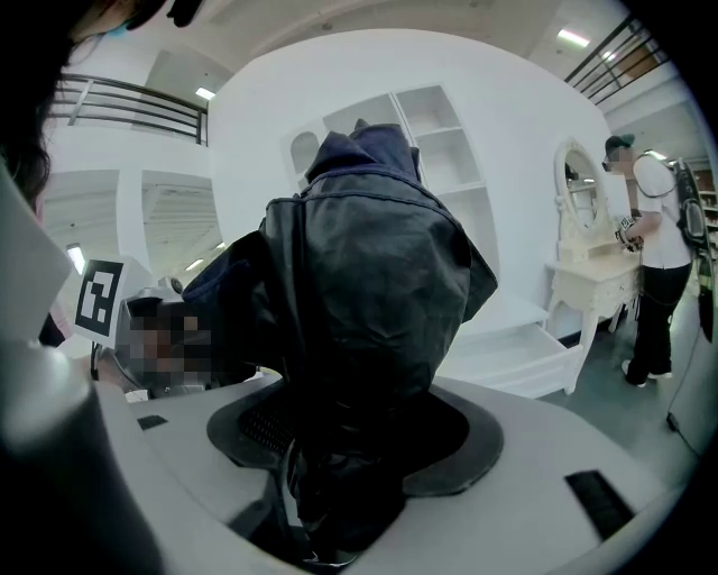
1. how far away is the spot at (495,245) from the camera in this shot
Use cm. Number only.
72
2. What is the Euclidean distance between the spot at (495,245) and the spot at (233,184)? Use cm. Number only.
210
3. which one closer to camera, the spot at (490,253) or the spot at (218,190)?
spot at (490,253)
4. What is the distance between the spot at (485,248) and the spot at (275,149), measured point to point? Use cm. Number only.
167
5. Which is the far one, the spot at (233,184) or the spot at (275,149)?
spot at (233,184)
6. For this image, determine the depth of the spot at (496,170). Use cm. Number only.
60
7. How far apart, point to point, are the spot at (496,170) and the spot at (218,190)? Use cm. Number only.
230
